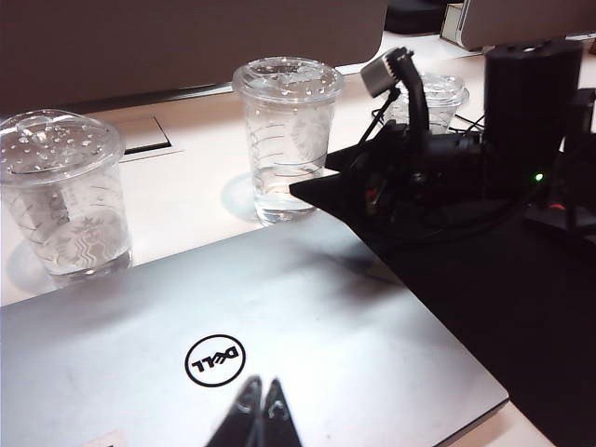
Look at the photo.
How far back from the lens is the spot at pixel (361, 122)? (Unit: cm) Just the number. 63.9
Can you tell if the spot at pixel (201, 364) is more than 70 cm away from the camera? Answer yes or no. No
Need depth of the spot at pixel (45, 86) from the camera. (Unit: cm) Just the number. 55.6
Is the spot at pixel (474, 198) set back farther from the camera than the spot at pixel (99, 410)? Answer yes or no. Yes
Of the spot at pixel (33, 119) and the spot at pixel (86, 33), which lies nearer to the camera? spot at pixel (33, 119)
